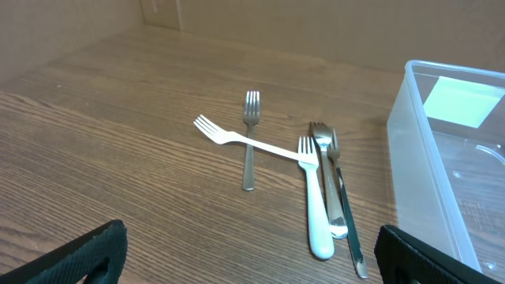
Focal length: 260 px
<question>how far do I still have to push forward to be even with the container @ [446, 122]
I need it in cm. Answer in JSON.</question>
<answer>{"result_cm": 27.9}</answer>
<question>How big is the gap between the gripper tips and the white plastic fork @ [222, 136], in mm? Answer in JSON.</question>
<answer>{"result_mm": 262}</answer>
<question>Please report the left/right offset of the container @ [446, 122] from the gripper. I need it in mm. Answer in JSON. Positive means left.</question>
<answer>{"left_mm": -285}</answer>
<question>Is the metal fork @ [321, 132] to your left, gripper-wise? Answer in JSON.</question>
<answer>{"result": false}</answer>
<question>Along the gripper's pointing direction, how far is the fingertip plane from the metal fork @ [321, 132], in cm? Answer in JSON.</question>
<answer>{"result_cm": 26.0}</answer>
